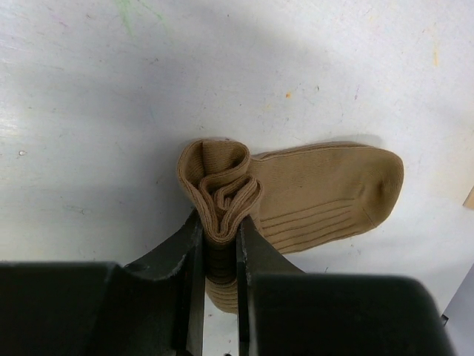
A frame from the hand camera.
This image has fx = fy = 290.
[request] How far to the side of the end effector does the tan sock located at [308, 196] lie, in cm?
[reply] 5.5 centimetres right
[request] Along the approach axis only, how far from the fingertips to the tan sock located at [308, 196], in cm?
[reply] 3.6 centimetres
